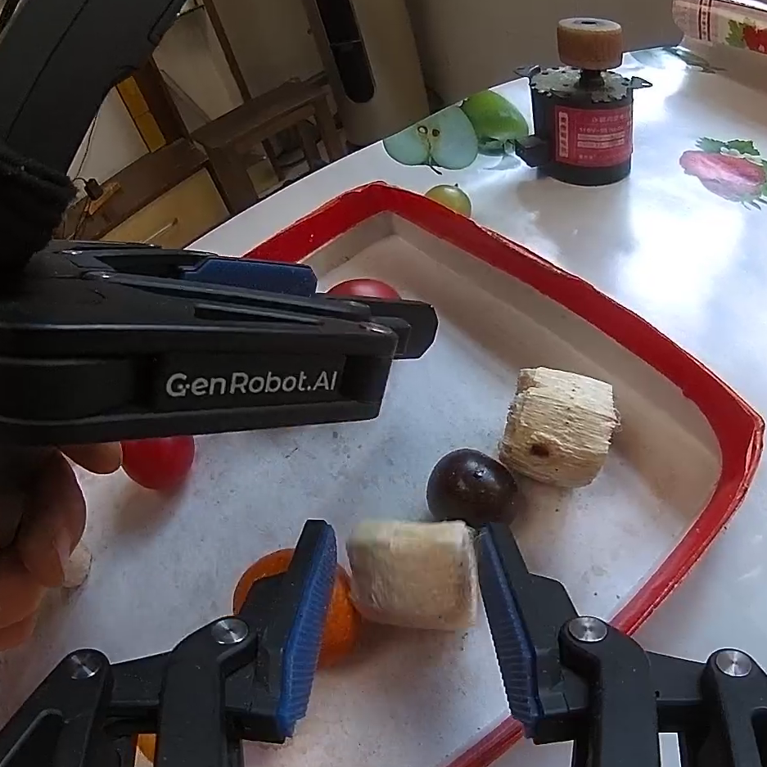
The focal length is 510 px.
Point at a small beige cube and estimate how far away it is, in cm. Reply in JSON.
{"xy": [560, 427], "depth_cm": 13.0}
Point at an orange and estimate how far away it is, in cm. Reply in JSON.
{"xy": [337, 652], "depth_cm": 12.6}
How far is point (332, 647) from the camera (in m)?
0.124
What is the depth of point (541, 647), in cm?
7.0
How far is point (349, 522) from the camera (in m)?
0.163
